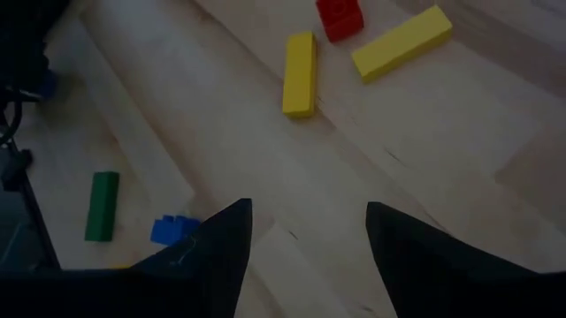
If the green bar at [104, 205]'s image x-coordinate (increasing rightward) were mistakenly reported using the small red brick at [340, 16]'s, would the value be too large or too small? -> Too large.
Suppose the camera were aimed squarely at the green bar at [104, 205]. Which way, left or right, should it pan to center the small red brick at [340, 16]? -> Right.
